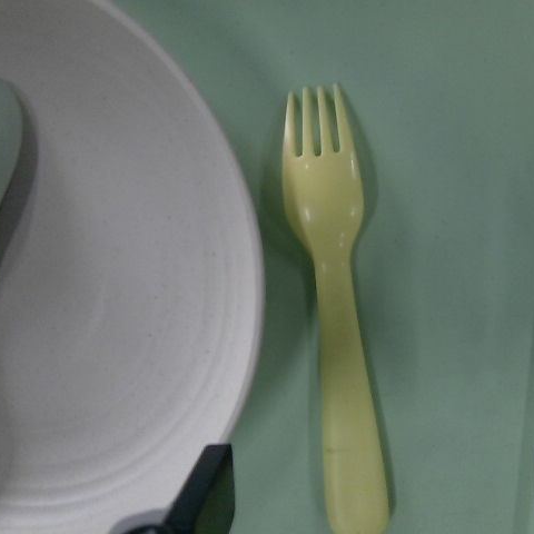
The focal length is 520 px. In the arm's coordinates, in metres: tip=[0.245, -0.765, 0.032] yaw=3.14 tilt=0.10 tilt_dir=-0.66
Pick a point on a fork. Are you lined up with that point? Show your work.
Fork: at (323, 194)
Going straight down, the gripper lands at: (383, 435)
Error right in the picture ≈ -0.017 m
Error up in the picture ≈ 0.082 m
Picture right, in the arm's axes = (cos(yaw), sin(yaw)) = (cos(3.14), sin(3.14)) = (-1.000, 0.002)
Picture up, in the arm's axes = (-sin(yaw), cos(yaw)) = (-0.002, -1.000)
Move = error right × picture right + error up × picture up = -0.017 × (-1.000, 0.002) + 0.082 × (-0.002, -1.000) = (0.017, -0.082) m
Target = tip + move = (0.245, -0.765) + (0.017, -0.082) = (0.262, -0.847) m
Length of the move = √(0.017² + (-0.082)²) = 0.084 m
Lined up (within 0.02 m)? 0.084 ≥ 0.02, so no
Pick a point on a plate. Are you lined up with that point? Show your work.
Plate: at (125, 264)
Going straight down, the gripper lands at: (383, 435)
Error right in the picture ≈ -0.087 m
Error up in the picture ≈ 0.061 m
Picture right, in the arm's axes = (cos(yaw), sin(yaw)) = (cos(3.14), sin(3.14)) = (-1.000, 0.002)
Picture up, in the arm's axes = (-sin(yaw), cos(yaw)) = (-0.002, -1.000)
Move = error right × picture right + error up × picture up = -0.087 × (-1.000, 0.002) + 0.061 × (-0.002, -1.000) = (0.087, -0.061) m
Target = tip + move = (0.245, -0.765) + (0.087, -0.061) = (0.332, -0.826) m
Length of the move = √(0.087² + (-0.061)²) = 0.106 m
Lined up (within 0.02 m)? 0.106 ≥ 0.02, so no
